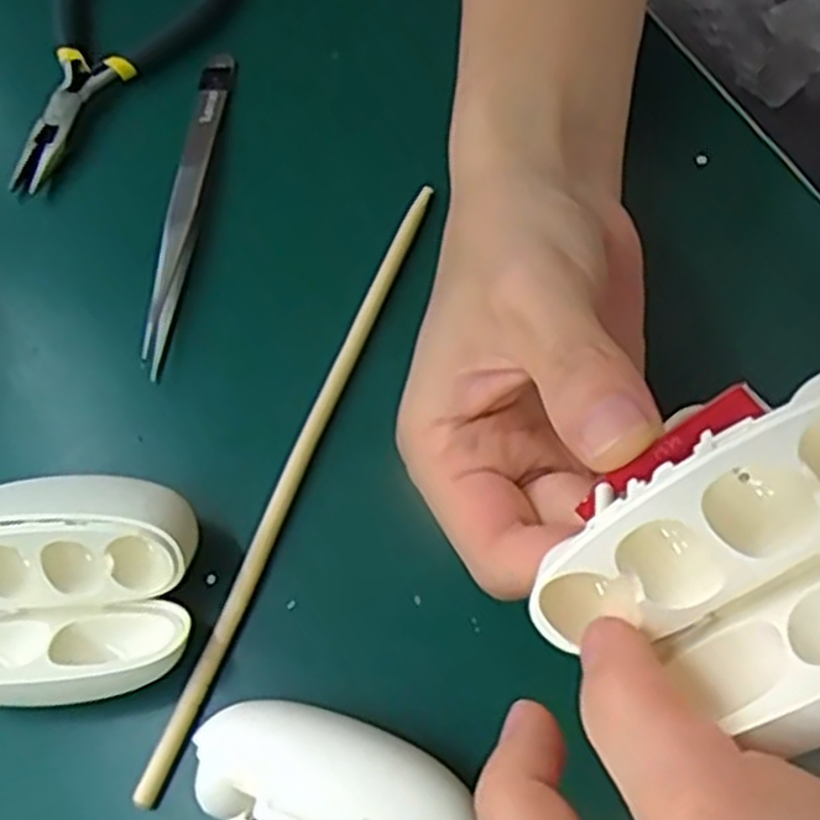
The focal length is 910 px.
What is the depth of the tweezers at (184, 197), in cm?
29.2
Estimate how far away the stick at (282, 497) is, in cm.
25.0
